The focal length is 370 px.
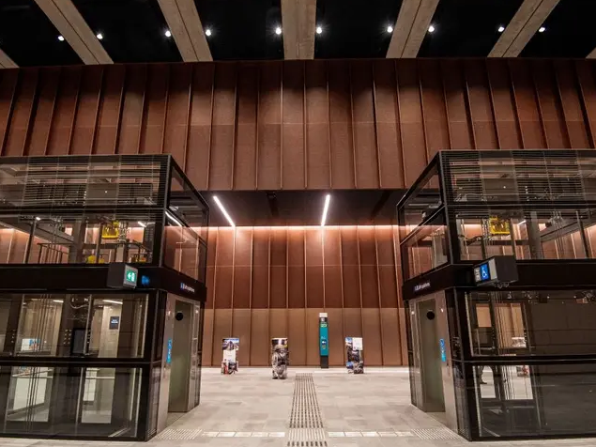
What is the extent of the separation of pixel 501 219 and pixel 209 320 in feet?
41.6

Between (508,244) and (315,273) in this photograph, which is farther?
(315,273)

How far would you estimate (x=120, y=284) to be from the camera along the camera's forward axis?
5544 mm

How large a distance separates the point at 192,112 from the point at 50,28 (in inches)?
211

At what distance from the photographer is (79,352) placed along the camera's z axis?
20.7ft

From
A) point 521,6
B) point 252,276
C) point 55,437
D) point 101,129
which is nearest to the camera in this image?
point 55,437

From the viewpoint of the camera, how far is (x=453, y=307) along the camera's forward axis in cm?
631

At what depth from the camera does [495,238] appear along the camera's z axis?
680 centimetres

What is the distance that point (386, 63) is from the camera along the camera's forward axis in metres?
14.4

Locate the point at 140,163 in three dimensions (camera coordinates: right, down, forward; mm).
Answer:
(-3065, -1161, 7284)

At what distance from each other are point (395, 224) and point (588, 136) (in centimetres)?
777

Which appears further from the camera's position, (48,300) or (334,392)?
(334,392)

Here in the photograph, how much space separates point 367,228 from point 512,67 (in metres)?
8.54

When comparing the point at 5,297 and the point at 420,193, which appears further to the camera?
the point at 420,193

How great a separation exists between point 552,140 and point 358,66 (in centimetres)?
764

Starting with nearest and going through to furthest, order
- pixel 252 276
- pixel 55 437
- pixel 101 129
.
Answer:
pixel 55 437
pixel 101 129
pixel 252 276

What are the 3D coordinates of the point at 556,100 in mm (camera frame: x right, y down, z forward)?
(9768, -4665, 13888)

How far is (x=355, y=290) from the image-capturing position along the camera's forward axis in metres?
16.3

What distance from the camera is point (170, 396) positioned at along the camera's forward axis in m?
8.15

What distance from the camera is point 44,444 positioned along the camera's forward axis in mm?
5876

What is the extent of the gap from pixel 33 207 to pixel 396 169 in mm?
10502

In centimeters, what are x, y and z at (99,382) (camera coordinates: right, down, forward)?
(-332, 266, 624)

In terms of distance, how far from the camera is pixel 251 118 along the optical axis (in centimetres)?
1381
